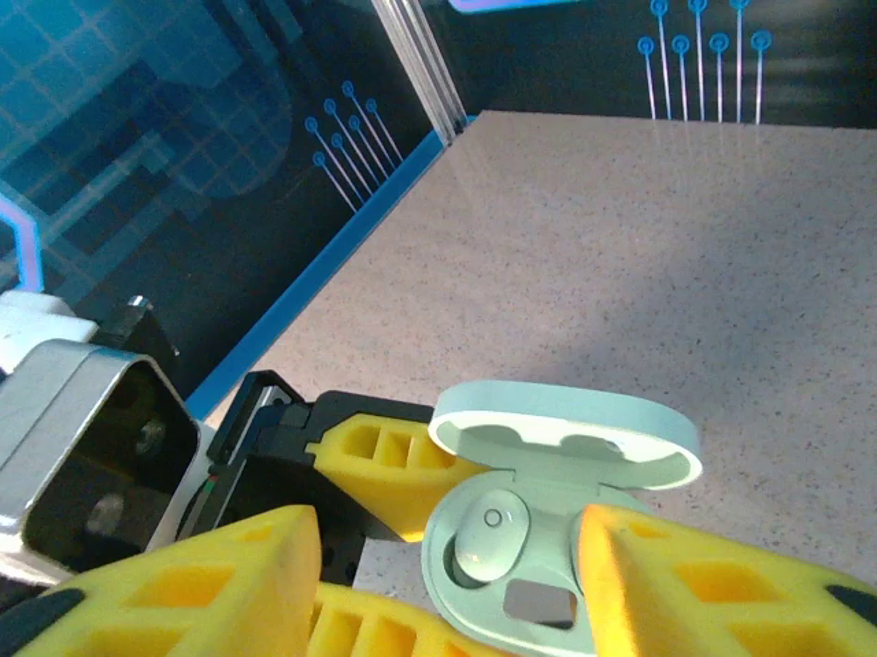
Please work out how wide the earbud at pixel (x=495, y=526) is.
Roughly 0.6 inches
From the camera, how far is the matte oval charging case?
Roughly 5.2 inches
